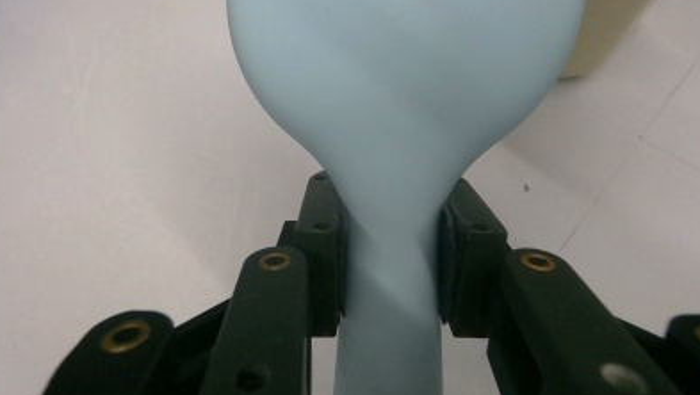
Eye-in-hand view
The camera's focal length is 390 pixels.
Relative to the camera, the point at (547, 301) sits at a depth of 0.06 m.
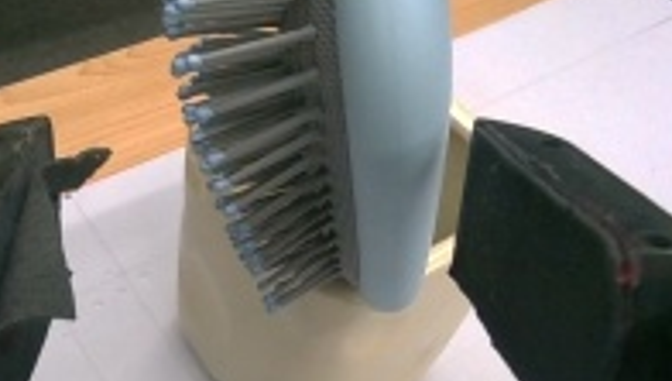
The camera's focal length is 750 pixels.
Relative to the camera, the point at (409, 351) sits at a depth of 0.24 m.
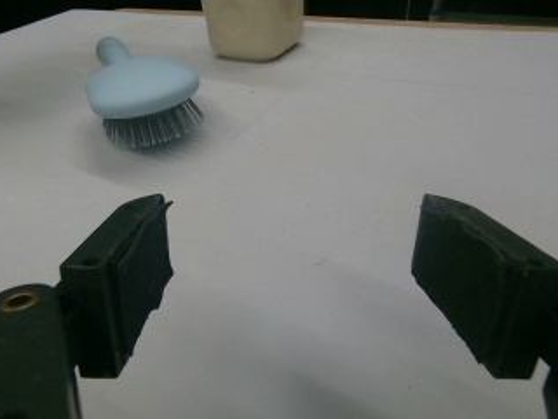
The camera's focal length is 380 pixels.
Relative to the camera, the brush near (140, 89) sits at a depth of 0.21 m.
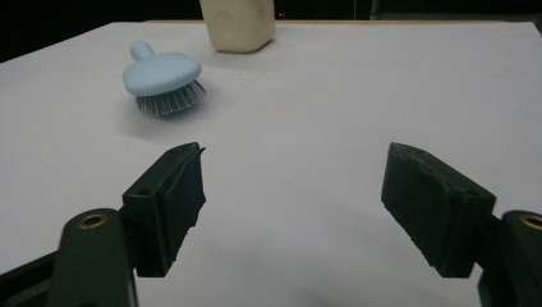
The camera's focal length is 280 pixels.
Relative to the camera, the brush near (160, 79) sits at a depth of 0.23 m.
